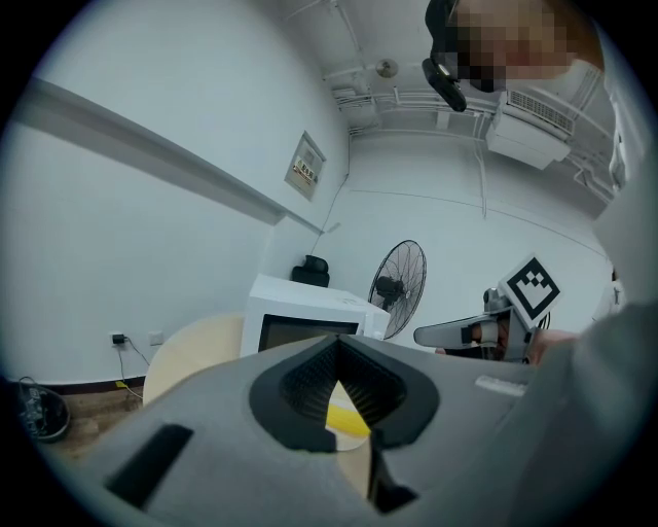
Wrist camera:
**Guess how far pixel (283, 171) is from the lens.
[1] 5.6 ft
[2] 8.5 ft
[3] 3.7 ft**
[3]

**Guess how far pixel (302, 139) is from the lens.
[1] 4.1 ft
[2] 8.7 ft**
[1]

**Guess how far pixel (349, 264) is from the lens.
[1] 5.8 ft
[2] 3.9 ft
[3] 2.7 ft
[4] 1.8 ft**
[1]

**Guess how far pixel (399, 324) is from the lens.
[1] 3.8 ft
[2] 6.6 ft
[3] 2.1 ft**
[1]

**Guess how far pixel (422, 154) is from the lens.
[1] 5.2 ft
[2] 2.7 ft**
[1]

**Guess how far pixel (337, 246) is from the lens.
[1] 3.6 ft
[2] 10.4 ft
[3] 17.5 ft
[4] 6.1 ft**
[4]

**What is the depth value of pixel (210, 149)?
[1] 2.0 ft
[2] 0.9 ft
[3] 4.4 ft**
[1]

